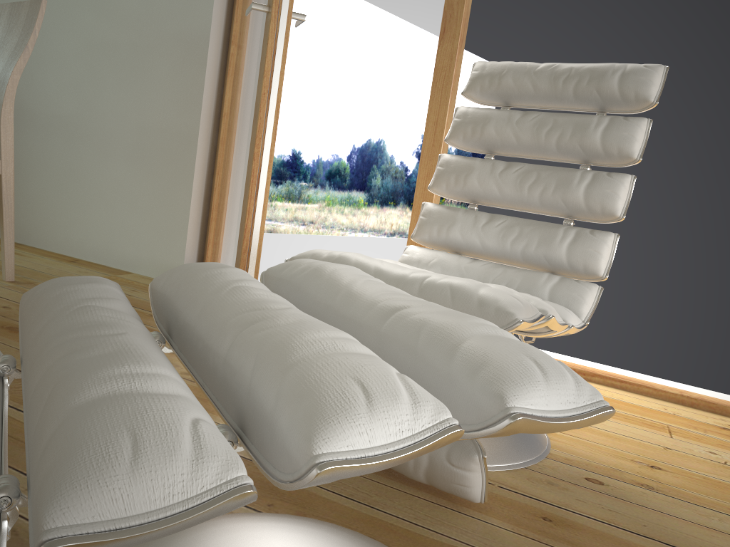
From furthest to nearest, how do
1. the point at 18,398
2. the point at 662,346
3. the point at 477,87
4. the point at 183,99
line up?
the point at 183,99 → the point at 662,346 → the point at 477,87 → the point at 18,398

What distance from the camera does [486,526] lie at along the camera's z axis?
3.58 ft

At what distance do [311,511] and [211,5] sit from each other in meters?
2.15

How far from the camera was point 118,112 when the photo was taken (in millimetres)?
2796

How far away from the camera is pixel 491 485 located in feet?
4.10

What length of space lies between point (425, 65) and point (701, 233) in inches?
927

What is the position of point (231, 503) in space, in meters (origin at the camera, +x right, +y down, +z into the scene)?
(-0.08, 0.15, 0.39)

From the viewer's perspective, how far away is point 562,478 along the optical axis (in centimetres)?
133

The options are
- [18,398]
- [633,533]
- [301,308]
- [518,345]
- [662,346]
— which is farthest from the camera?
[662,346]

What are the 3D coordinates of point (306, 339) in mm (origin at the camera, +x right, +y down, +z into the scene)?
(-49, 71, 530)

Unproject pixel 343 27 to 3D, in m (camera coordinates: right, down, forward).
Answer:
(-0.69, -7.43, 20.65)

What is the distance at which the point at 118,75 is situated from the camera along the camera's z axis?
2.79 meters

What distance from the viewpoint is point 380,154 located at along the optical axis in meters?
23.3

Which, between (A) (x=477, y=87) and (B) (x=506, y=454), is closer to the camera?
(B) (x=506, y=454)

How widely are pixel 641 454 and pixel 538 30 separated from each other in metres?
1.40

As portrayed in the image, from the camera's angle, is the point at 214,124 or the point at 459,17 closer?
the point at 459,17

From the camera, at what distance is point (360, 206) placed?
2298 cm

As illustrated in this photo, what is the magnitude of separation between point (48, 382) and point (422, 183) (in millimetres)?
1951

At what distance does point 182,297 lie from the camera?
75cm

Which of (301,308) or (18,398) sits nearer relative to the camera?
(301,308)

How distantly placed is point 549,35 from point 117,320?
6.38 ft

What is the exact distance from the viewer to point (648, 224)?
80.6 inches

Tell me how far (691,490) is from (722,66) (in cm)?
129
